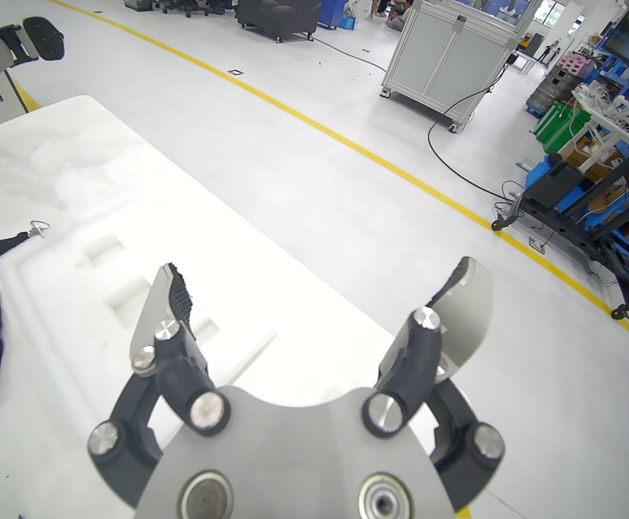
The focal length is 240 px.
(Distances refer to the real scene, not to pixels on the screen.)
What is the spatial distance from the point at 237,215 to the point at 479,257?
59.63 inches

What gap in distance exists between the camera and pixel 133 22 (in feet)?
8.772

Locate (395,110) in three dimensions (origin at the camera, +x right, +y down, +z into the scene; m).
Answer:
(0.964, -1.509, 2.381)

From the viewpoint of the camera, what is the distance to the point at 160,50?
2.246 meters

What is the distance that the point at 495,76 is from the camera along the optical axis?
1.912m

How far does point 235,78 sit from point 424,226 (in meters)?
2.140

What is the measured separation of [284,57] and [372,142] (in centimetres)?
181.3

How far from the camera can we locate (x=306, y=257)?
3.693 ft

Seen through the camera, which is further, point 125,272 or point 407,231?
point 407,231

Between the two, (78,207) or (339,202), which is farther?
(339,202)

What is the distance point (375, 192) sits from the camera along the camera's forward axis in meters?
1.509

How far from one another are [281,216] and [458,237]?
110.4 cm

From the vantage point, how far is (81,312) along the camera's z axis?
25.5 centimetres

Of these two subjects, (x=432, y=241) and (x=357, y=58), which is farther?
(x=357, y=58)

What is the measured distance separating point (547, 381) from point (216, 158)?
2.109 meters

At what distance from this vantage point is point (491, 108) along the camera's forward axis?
3.279m

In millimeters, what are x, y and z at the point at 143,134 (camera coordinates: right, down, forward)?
(-1015, -752, 1438)

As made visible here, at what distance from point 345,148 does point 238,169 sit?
0.842m

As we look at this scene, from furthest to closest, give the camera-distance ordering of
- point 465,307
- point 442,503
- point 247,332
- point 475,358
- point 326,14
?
point 326,14, point 475,358, point 247,332, point 465,307, point 442,503

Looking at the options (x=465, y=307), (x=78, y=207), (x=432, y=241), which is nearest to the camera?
(x=465, y=307)

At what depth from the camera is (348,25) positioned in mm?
4235

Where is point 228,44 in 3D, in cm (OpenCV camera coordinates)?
(-89.1, -246.0, 261.6)

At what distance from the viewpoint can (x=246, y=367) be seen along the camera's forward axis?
271 millimetres
